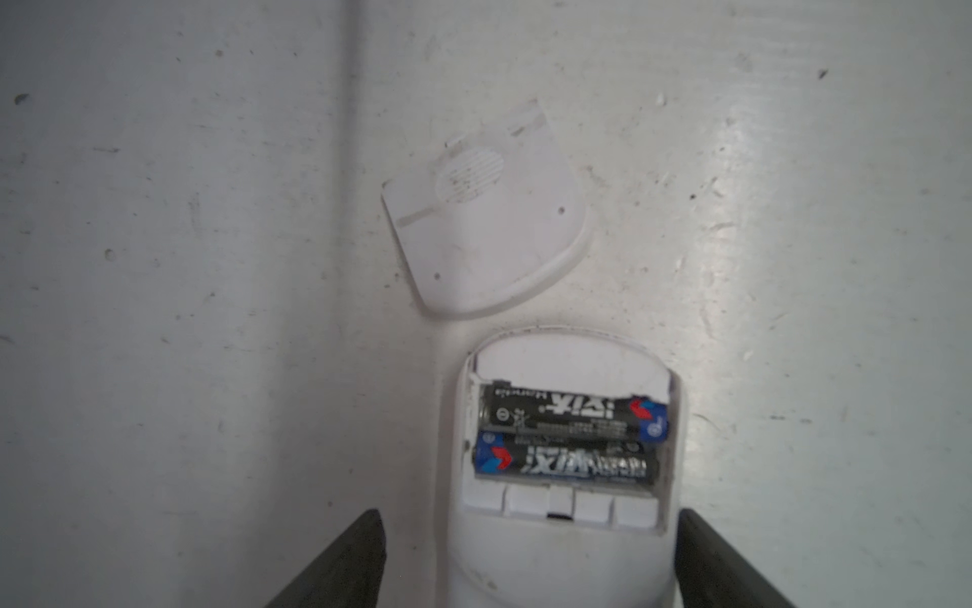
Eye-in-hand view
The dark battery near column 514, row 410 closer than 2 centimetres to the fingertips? No.
